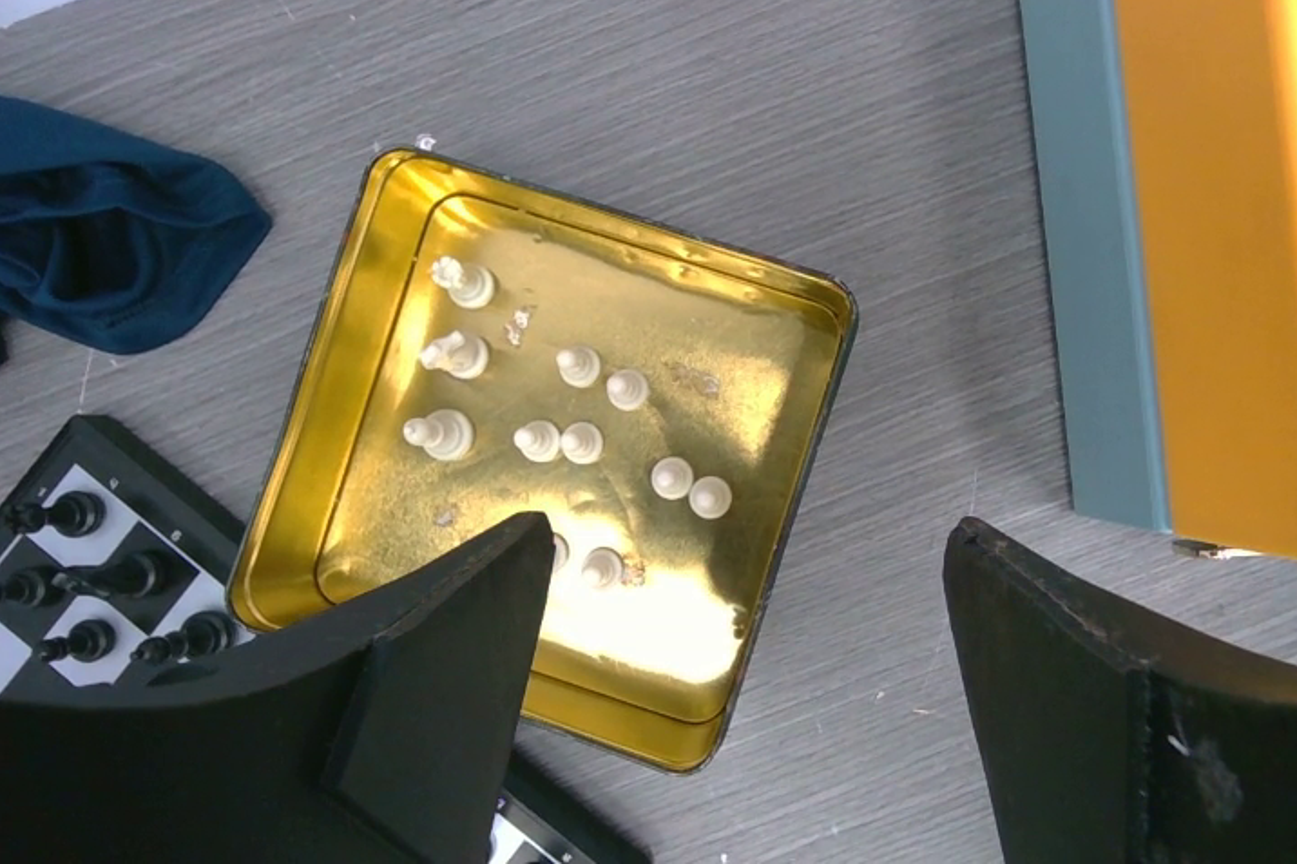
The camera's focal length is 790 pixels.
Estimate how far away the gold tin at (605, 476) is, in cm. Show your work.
Real size: about 18.0 cm
Edges: (299, 374), (787, 537)
Apparent size = sqrt((787 - 299)^2 + (537 - 374)^2) = 515 px
Depth = focal length * real size / apparent size = 790 * 18.0 / 515 = 27.6 cm
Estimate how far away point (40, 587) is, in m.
0.289
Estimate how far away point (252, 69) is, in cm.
31.5
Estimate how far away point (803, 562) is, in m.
0.305
